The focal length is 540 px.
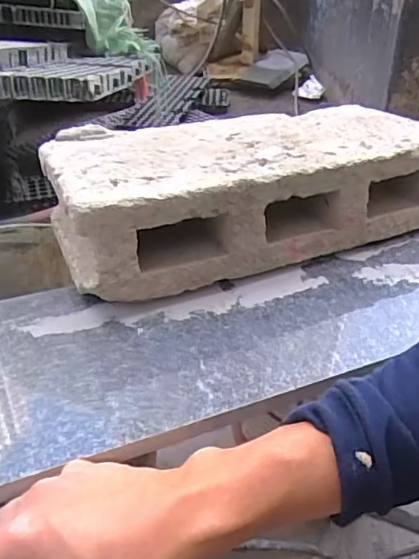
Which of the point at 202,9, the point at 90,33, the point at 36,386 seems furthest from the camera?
the point at 202,9

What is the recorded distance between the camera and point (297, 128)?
0.578 m

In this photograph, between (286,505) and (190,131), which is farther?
(190,131)

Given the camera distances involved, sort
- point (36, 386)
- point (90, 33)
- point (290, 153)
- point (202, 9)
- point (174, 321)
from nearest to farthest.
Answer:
point (36, 386) → point (174, 321) → point (290, 153) → point (90, 33) → point (202, 9)

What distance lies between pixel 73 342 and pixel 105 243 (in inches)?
3.25

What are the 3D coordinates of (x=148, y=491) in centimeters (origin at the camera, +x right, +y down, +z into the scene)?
(-3.2, 11.4, 31.0)

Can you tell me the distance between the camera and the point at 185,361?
42.5 centimetres

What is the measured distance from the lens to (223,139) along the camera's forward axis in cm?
55.4

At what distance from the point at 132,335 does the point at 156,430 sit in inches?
3.70

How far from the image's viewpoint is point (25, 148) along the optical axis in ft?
4.977

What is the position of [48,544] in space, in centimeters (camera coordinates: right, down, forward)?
(-7.9, 13.2, 29.3)

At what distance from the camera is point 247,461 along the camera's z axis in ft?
0.996

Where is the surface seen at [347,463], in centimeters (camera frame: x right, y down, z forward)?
(7.5, 9.7, 29.3)

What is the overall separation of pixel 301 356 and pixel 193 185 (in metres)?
0.163

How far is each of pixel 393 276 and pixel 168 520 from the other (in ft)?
1.044

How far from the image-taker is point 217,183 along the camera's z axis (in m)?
0.444

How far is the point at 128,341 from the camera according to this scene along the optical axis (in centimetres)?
44.2

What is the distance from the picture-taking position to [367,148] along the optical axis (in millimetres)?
509

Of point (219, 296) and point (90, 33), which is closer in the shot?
point (219, 296)

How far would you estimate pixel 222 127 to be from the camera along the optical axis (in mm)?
591

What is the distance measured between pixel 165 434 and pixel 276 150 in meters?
0.281

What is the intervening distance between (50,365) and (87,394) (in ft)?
0.140

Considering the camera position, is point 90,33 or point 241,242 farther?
point 90,33
